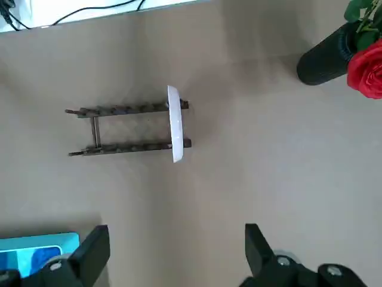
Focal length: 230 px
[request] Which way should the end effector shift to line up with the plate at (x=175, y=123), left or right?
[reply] left
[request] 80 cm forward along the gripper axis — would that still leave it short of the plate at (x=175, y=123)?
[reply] nope
